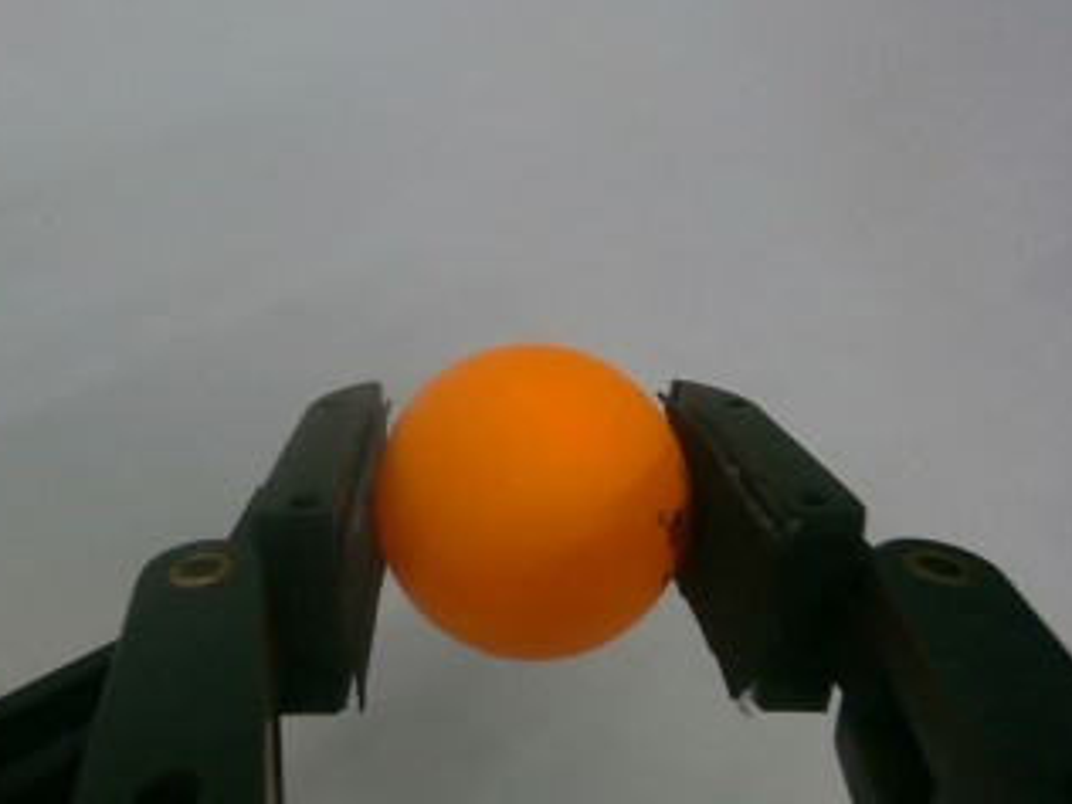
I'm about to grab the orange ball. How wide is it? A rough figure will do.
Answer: About 4 centimetres.
